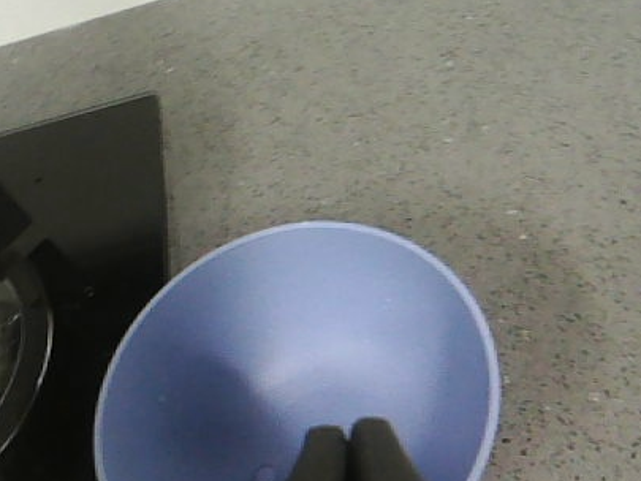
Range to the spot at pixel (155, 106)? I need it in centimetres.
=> 50.0 cm
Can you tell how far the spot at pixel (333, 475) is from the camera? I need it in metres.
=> 0.094 m
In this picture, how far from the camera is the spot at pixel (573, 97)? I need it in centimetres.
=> 42.8 cm
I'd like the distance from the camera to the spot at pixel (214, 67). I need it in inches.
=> 20.4 in
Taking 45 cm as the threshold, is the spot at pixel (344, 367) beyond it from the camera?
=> Nope
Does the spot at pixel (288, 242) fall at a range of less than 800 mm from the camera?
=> Yep
